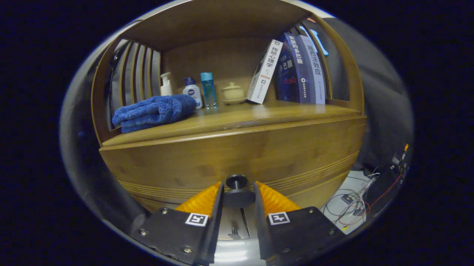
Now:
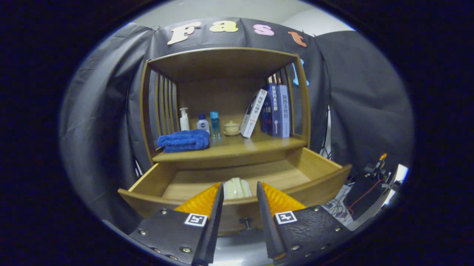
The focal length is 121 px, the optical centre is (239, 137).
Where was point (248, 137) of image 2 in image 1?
[259, 103]
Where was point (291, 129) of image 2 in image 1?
[327, 93]
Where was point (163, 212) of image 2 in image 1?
on the gripper
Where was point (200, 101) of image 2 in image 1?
[190, 64]
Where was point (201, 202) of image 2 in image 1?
on the gripper
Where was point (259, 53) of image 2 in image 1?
out of view
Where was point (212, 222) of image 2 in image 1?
on the gripper
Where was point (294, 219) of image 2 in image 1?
on the gripper
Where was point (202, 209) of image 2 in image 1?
on the gripper
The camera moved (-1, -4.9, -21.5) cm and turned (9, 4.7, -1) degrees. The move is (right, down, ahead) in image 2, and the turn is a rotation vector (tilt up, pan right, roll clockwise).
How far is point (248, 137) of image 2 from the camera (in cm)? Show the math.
Same point in image 1: (259, 103)
Lens distortion: too large to triangulate
Depth by eye ≈ 53.7 cm
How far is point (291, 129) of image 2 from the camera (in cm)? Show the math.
Same point in image 1: (327, 93)
Lens distortion: too large to triangulate
Depth by eye ≈ 48.9 cm
